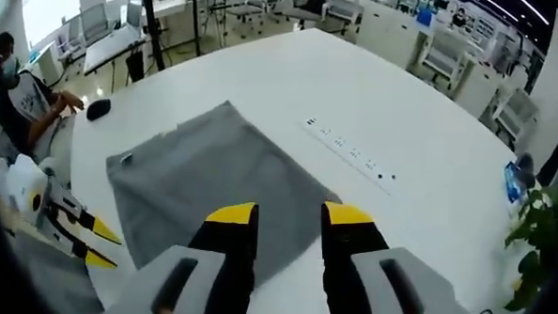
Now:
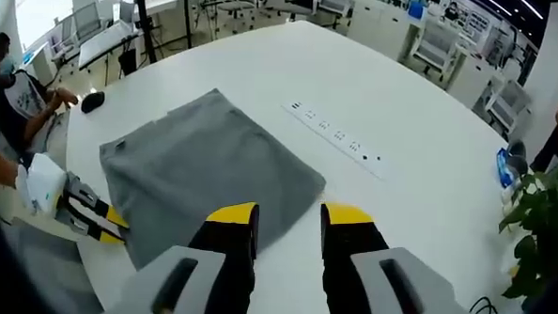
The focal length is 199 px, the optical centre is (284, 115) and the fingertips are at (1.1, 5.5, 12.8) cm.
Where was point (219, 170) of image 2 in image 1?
[232, 190]
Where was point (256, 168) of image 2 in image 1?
[271, 189]
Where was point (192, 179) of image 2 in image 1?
[204, 198]
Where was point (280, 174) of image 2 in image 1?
[295, 195]
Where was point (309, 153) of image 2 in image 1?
[325, 173]
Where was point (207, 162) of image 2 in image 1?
[219, 181]
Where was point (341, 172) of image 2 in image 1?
[356, 192]
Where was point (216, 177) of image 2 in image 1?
[229, 197]
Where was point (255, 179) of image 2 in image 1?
[269, 199]
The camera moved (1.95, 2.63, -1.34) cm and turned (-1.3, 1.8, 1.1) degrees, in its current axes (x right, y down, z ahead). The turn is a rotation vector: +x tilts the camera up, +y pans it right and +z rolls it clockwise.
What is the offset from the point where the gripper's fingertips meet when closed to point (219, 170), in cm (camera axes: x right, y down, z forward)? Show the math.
Same point in image 1: (232, 190)
Lens distortion: too large to triangulate
Depth by eye ~ 33.6 cm
Right of the camera ~ -11.7 cm
Down from the camera ~ 9.9 cm
From the fingertips = (right, down, depth) - fingertips = (-11.7, 9.9, 33.6) - (1.1, 5.5, 12.8) = (-12.8, 4.4, 20.8) cm
Would closing now pinch that exact spot? no
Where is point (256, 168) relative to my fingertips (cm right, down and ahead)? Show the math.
Same point in image 1: (271, 189)
Lens distortion: too large to triangulate
Depth by eye ~ 34.9 cm
Right of the camera ~ -5.0 cm
Down from the camera ~ 9.6 cm
From the fingertips = (right, down, depth) - fingertips = (-5.0, 9.6, 34.9) - (1.1, 5.5, 12.8) = (-6.1, 4.1, 22.1) cm
Would closing now pinch that exact spot? no
